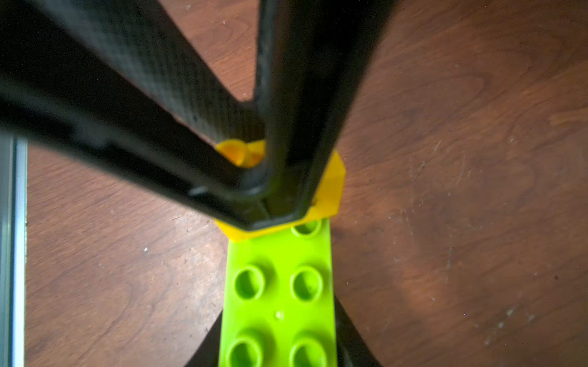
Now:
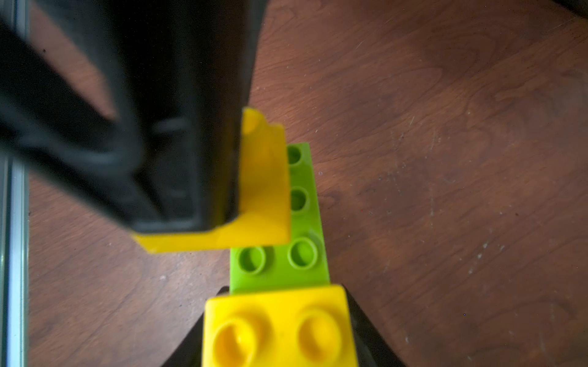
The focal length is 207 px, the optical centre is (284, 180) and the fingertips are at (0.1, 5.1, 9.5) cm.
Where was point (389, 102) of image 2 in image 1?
[412, 120]
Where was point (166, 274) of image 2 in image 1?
[152, 303]
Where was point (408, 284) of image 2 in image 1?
[411, 347]
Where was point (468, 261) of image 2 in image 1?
[485, 329]
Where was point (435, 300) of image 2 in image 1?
out of view
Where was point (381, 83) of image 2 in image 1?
[404, 95]
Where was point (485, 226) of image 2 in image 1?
[514, 288]
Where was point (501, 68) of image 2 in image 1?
[564, 80]
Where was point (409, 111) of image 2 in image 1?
[436, 133]
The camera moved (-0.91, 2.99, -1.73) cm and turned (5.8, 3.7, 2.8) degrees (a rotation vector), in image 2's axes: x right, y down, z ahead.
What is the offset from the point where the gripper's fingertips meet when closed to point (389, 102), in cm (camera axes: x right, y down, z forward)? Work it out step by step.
Same point in image 1: (412, 120)
Lens distortion: small
Corrected for the turn = (412, 120) rotated by (-5.8, -3.7, -2.8) degrees = (389, 138)
Parallax in y = 138 - 102 = 36 px
Pixels from centre = 138 - 180 = -42 px
Depth = (focal length * move down - pixels from centre * move ahead) / parallax = (207 * 2.99 - (-42) * (-1.73)) / 36 = (618.93 - 72.66) / 36 = 546.27 / 36 = 15.2 cm
Right of the camera ≈ 7.8 cm
Down from the camera ≈ -5.3 cm
Offset = (right, down, depth) - fingertips = (7.8, -5.3, 15.2) - (0.1, 5.1, 9.5) = (7.7, -10.4, 5.7) cm
If I closed now, would that point be between the fingertips? no
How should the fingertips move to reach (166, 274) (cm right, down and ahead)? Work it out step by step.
Same point in image 1: (152, 303)
Lens distortion: small
Corrected for the turn = (152, 303) rotated by (-5.8, -3.7, -2.8) degrees = (129, 348)
Parallax in y = 348 - 274 = 74 px
Pixels from centre = 348 - 180 = 168 px
Depth = (focal length * move down - pixels from centre * move ahead) / parallax = (207 * 2.99 - 168 * (-1.73)) / 74 = (618.93 - (-290.64)) / 74 = 909.57 / 74 = 12.3 cm
Right of the camera ≈ -7.0 cm
Down from the camera ≈ 5.3 cm
Offset = (right, down, depth) - fingertips = (-7.0, 5.3, 12.3) - (0.1, 5.1, 9.5) = (-7.1, 0.2, 2.8) cm
If I closed now, would that point be between the fingertips? no
